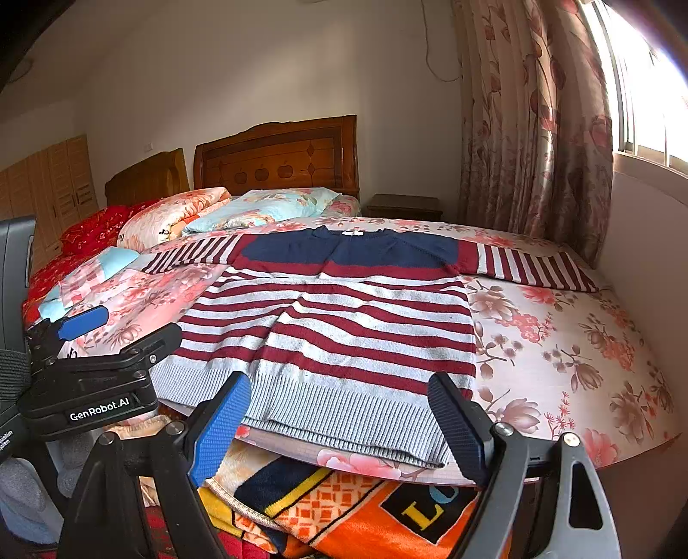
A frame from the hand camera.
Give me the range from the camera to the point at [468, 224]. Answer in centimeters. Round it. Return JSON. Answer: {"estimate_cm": 136}
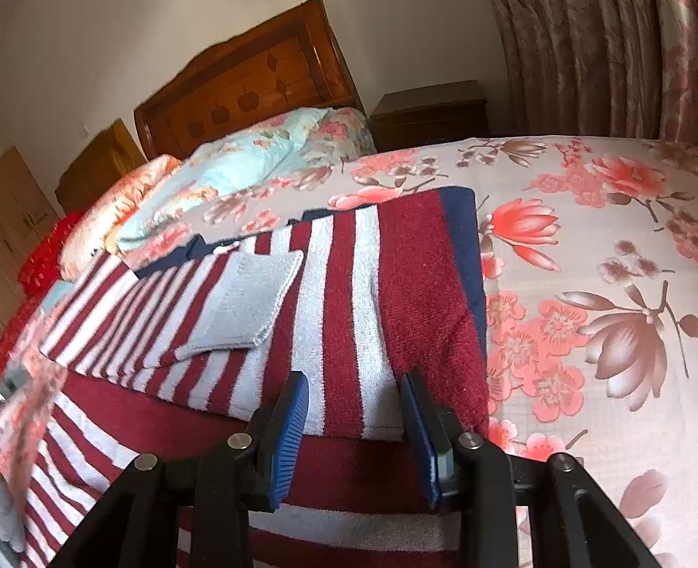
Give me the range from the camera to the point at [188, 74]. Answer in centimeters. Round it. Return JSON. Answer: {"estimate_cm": 141}
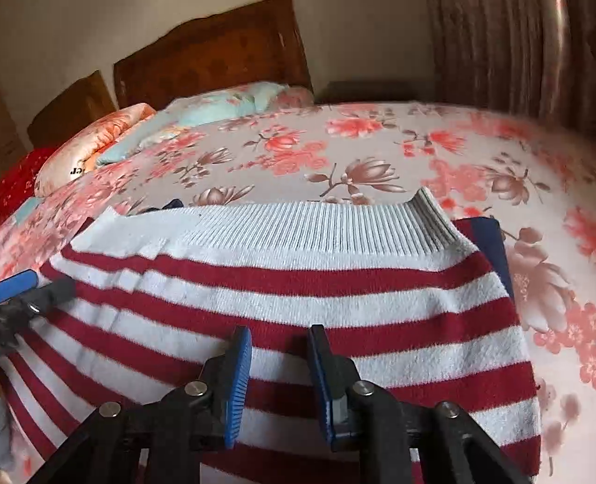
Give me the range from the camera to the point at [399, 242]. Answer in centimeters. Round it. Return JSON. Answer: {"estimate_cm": 16}
